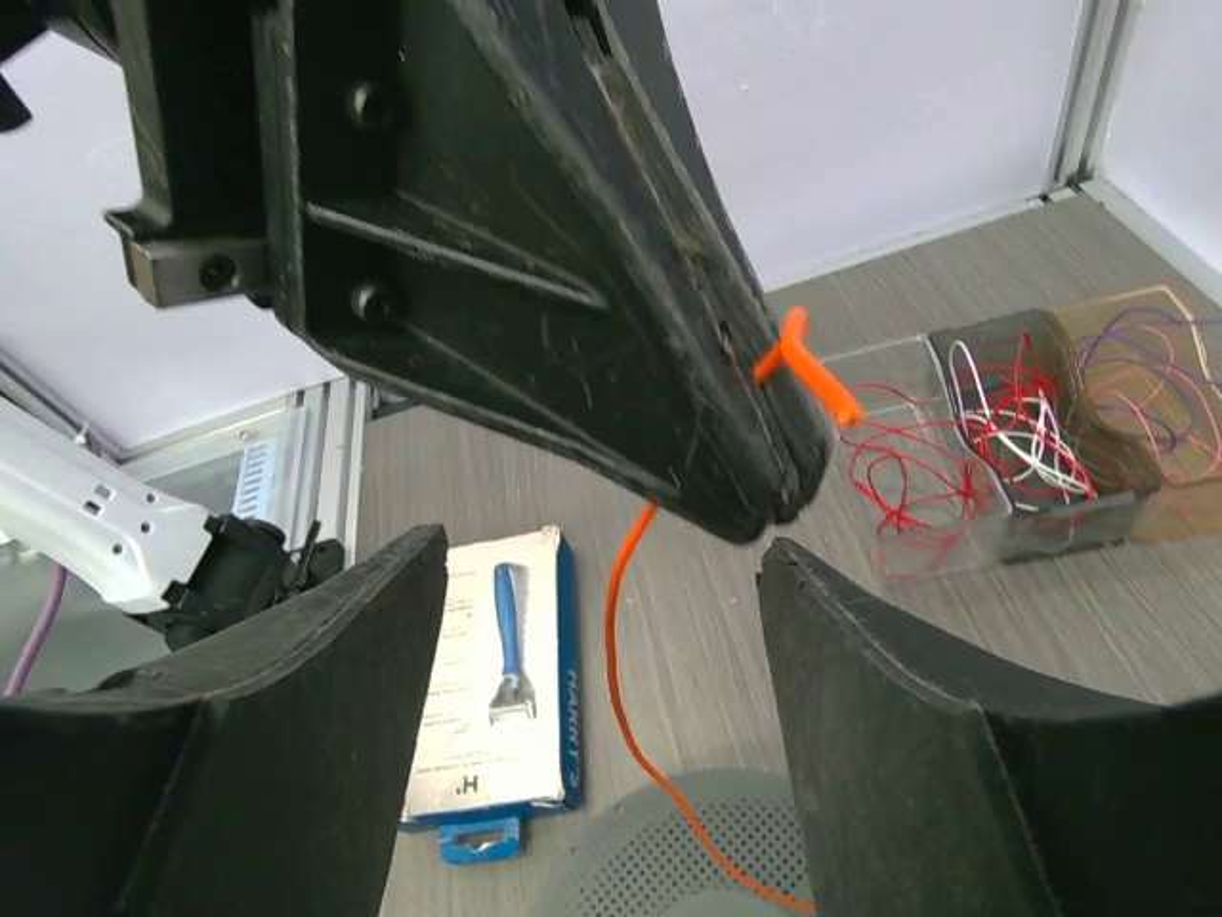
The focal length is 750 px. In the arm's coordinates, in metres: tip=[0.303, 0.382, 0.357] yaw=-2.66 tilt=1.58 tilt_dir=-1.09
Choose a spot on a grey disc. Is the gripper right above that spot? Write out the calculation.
Grey disc: at (638, 864)
Where the gripper would land: (599, 548)
Error right in the picture ≈ -0.048 m, ignoring height (the point only appears right of the landing spot because of the viewpoint)
Error up in the picture ≈ 0.003 m
Picture right, in the arm's axes = (cos(yaw), sin(yaw)) = (cos(-2.66), sin(-2.66)) = (-0.886, -0.463)
Picture up, in the arm's axes = (-sin(yaw), cos(yaw)) = (0.463, -0.886)
Move = error right × picture right + error up × picture up = -0.048 × (-0.886, -0.463) + 0.003 × (0.463, -0.886) = (0.044, 0.020) m
Goal = tip + move = (0.303, 0.382) + (0.044, 0.020) = (0.347, 0.402) m
Distance to move = √(0.044² + 0.020²) = 0.048 m
Lined up (within 0.02 m)? 0.048 ≥ 0.02, so no
